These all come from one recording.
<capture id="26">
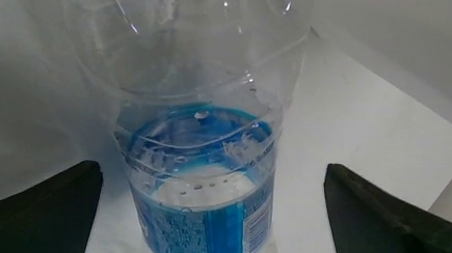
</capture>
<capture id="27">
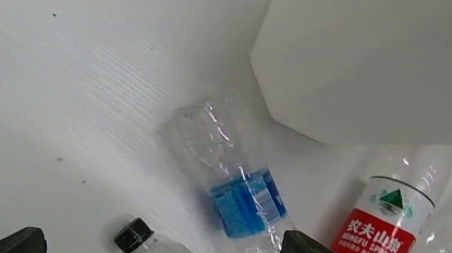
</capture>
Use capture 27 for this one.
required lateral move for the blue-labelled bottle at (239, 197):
right
